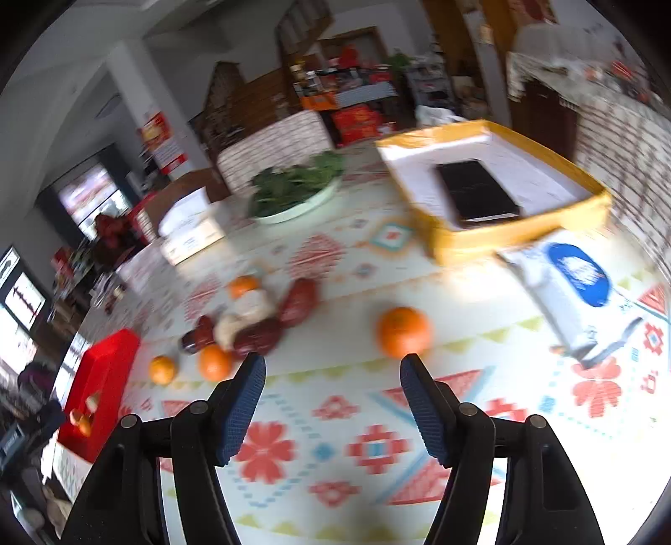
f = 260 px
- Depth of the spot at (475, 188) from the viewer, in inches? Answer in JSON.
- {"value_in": 9.9}
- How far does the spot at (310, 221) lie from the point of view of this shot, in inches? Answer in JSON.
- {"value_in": 14.2}
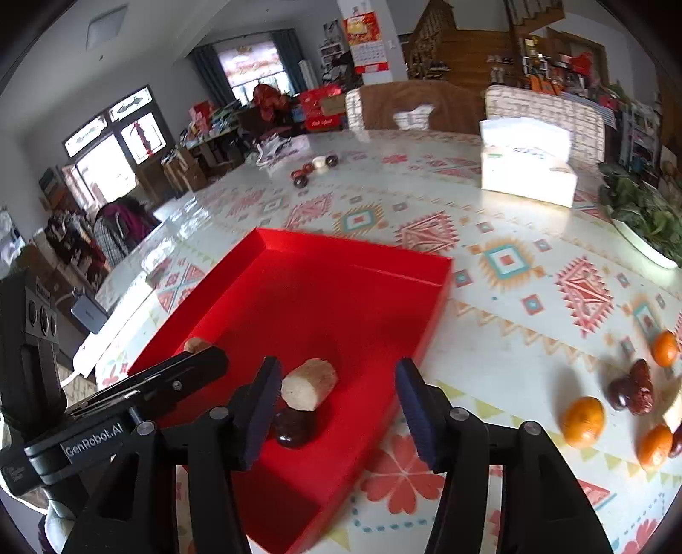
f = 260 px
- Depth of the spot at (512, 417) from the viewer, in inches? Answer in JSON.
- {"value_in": 5.0}
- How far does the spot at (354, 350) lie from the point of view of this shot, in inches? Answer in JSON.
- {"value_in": 7.6}
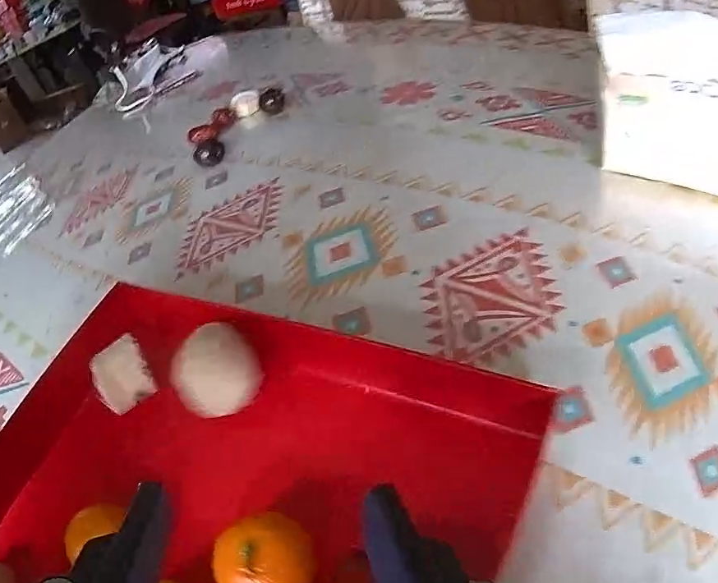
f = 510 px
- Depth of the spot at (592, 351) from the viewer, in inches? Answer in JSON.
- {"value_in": 8.3}
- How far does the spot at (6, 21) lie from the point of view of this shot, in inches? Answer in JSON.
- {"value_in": 109.9}
